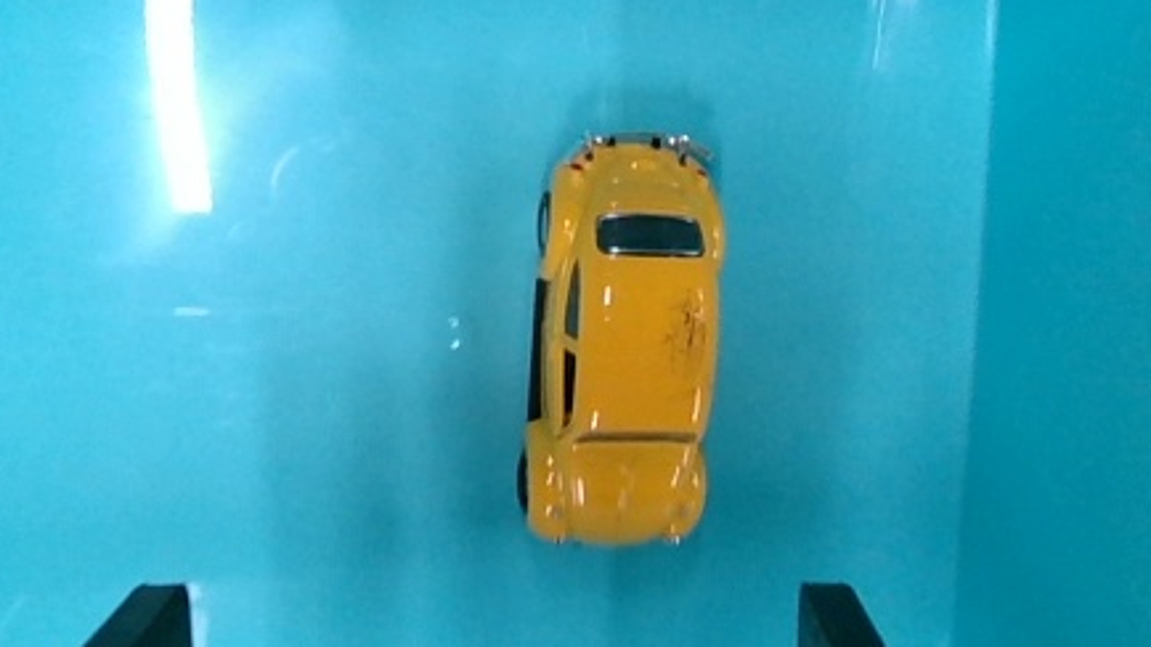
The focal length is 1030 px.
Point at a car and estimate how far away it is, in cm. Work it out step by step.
Location: (624, 346)
Edges: (609, 544), (642, 137)
Apparent size = √((642 - 609)² + (544 - 137)²) = 408 px
Real size ≈ 9.9 cm
Distance = focal length · real size / apparent size = 1030 · 9.9 / 408 = 25.0 cm
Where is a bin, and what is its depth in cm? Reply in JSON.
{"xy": [1149, 364], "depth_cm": 23.9}
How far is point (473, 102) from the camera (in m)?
0.263
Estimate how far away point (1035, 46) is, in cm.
26.9
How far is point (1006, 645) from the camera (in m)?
0.288
